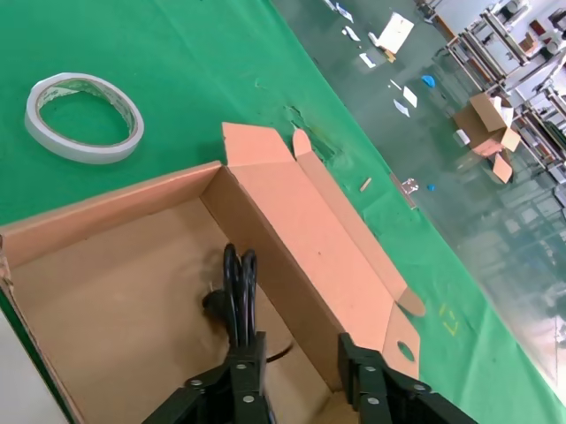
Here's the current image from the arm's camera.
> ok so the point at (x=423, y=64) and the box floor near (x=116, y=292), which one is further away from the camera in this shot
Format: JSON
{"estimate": "point at (x=423, y=64)"}
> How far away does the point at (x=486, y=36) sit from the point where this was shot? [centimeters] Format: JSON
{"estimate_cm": 577.2}
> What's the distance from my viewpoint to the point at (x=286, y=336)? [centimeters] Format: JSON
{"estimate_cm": 32.6}
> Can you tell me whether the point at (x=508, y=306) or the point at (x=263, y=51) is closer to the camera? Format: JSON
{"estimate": "point at (x=263, y=51)"}
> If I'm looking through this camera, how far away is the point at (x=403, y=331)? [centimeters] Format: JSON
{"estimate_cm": 40.2}
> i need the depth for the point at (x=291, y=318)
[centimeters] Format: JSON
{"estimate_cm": 32.7}
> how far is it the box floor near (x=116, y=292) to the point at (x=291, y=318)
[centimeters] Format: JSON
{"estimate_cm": 15.5}
